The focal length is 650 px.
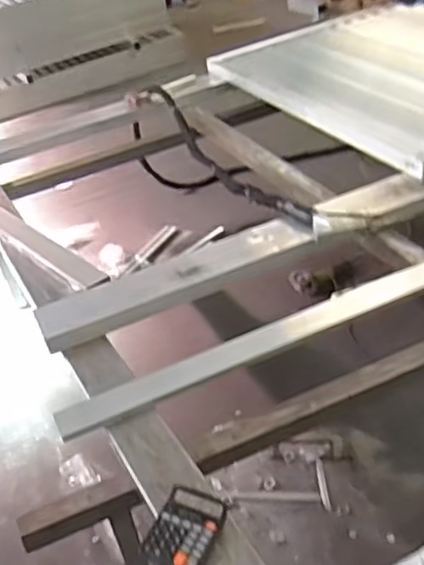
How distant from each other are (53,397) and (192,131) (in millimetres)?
1082

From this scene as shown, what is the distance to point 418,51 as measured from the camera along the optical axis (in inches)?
100.77

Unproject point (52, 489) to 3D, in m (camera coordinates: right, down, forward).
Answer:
(-0.480, 0.622, 1.862)

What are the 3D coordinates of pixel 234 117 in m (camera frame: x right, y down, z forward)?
(0.086, -0.664, 2.746)

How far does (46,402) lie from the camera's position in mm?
2118

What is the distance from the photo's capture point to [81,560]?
1.620m

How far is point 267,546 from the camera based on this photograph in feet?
5.450

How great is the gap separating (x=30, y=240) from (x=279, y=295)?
96.6 cm

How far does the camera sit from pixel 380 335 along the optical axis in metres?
2.348

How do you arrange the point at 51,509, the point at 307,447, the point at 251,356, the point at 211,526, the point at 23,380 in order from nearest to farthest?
the point at 211,526 < the point at 51,509 < the point at 307,447 < the point at 23,380 < the point at 251,356

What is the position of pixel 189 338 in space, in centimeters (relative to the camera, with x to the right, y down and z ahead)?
(-9.2, 23.2, 262.9)

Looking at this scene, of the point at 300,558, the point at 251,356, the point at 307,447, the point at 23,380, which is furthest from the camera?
the point at 251,356

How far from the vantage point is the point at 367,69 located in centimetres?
259.4

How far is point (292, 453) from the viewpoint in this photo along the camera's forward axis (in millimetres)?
1874

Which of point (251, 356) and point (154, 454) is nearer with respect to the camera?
point (154, 454)

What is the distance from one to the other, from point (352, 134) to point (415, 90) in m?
0.407

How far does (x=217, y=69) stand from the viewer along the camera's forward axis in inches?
104.93

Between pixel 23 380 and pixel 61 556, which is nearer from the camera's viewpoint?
pixel 61 556

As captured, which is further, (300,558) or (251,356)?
(251,356)

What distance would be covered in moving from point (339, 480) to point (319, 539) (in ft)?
0.896

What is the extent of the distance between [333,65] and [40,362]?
1636 millimetres

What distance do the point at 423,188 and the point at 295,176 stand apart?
0.403 m

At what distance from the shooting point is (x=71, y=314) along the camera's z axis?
4.964 feet
